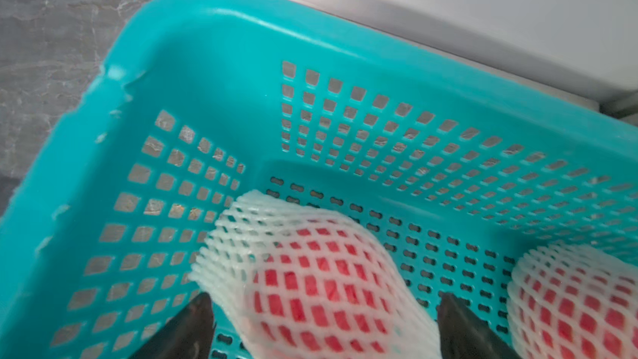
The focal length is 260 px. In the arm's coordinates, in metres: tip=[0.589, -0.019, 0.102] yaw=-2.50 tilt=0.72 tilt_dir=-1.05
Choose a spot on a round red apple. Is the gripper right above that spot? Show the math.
Round red apple: pixel (319, 289)
Going straight down, the gripper lands at: (321, 304)
Error right in the picture ~ 0.000 m
Error up in the picture ~ 0.005 m
Picture right, in the arm's axes = (cos(yaw), sin(yaw)) = (cos(-2.50), sin(-2.50)) = (-0.801, -0.598)
Picture up, in the arm's axes = (-sin(yaw), cos(yaw)) = (0.598, -0.801)
Move = error right * picture right + error up * picture up = 0.000 * (-0.801, -0.598) + 0.005 * (0.598, -0.801) = (0.003, -0.004) m
Goal = tip + move = (0.589, -0.019) + (0.003, -0.004) = (0.592, -0.023) m
Length of the move = sqrt(0.003**2 + (-0.004)**2) = 0.005 m
Lined up (within 0.02 m)? 0.005 < 0.02, so yes
